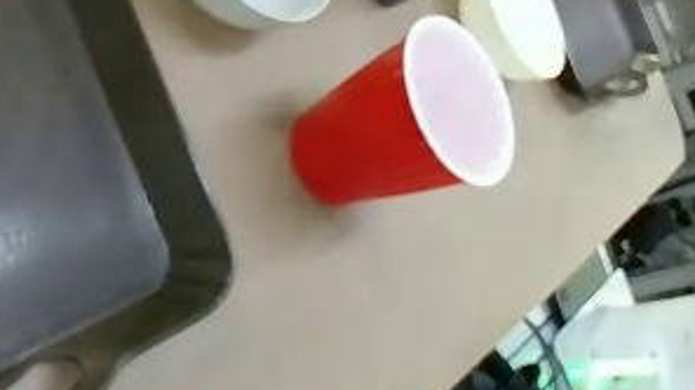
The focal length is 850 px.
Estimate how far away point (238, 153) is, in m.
0.475
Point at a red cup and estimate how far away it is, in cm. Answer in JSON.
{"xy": [379, 144], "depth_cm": 45.2}
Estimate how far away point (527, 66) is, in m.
0.650
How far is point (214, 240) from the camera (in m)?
0.417
